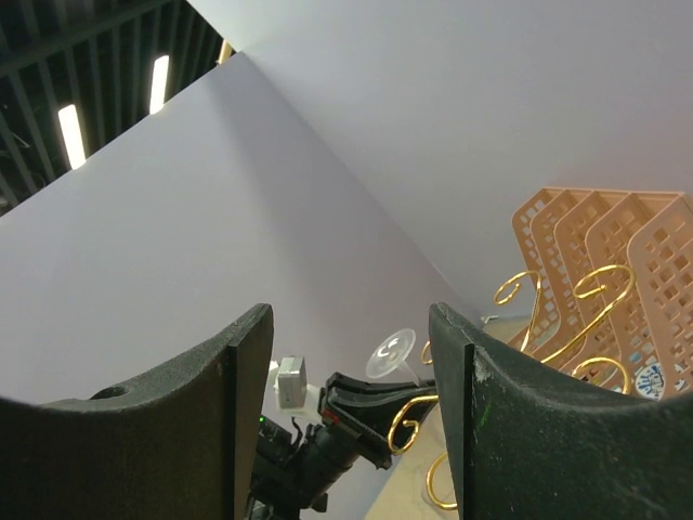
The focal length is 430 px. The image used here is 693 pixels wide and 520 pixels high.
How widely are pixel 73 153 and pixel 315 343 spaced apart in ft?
8.60

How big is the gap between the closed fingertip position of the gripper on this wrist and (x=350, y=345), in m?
0.85

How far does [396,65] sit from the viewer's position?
782mm

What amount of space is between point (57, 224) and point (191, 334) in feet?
1.06

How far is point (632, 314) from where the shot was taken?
0.56 meters

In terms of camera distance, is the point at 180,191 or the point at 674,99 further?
the point at 180,191

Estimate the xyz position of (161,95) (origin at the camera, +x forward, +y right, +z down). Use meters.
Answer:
(3.047, -1.388, -1.229)

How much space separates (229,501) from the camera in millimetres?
96

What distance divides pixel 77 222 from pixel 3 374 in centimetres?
29.3

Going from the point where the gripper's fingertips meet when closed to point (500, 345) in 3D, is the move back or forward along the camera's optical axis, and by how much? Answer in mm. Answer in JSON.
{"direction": "back", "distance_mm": 46}

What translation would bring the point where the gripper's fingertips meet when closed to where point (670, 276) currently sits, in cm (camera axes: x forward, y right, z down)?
(31.7, 35.3, -0.4)

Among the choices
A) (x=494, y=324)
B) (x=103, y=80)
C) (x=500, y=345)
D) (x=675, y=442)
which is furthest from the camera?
(x=103, y=80)

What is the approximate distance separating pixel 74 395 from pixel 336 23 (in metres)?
0.84

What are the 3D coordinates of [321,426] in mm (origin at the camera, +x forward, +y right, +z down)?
(470, -36, 178)

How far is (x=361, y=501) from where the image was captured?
2.970 feet

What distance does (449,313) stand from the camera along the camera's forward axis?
130 millimetres

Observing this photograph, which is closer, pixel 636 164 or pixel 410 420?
pixel 410 420

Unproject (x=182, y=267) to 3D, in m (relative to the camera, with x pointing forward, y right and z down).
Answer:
(0.874, -0.353, 0.003)

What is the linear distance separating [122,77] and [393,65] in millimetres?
2483

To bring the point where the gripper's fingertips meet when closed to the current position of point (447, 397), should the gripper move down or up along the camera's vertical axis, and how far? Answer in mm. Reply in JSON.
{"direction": "down", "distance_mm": 21}

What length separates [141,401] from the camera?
66mm

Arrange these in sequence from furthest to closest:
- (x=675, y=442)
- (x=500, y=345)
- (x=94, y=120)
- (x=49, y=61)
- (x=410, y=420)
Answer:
(x=94, y=120)
(x=49, y=61)
(x=410, y=420)
(x=500, y=345)
(x=675, y=442)

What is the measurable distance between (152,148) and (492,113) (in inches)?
26.96

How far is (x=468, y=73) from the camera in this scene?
2.319 feet

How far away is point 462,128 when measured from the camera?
31.09 inches

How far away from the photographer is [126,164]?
866mm

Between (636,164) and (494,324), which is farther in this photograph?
(494,324)
